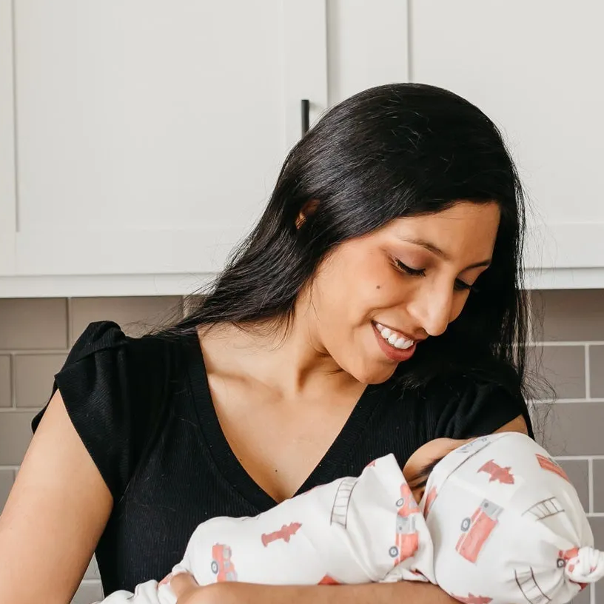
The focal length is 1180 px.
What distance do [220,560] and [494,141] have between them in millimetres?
471

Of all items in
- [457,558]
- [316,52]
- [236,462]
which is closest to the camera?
[457,558]

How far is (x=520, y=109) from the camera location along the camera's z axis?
5.02ft

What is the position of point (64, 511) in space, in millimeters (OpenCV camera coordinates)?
(-217, 192, 1099)

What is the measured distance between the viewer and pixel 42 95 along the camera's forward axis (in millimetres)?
1555

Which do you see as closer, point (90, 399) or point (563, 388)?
point (90, 399)

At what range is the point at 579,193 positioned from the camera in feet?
5.05

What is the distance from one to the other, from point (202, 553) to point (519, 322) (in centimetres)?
49

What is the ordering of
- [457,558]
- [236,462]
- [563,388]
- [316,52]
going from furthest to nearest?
[563,388]
[316,52]
[236,462]
[457,558]

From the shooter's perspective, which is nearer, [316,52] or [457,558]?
[457,558]

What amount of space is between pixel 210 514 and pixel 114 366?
0.17 meters

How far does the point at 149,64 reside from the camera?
154cm

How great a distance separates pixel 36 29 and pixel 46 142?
5.8 inches

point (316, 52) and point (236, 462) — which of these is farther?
point (316, 52)

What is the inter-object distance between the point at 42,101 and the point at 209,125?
0.22m

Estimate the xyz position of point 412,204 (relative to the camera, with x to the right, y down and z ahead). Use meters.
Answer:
(0.10, -0.09, 1.09)

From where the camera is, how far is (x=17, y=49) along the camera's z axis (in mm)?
1554

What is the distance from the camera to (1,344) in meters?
1.93

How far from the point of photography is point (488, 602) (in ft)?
3.09

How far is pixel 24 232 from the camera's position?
1562mm

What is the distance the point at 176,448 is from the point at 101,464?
0.24 ft

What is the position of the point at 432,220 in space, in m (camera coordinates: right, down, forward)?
(0.12, -0.08, 1.09)

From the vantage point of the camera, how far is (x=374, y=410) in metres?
1.18
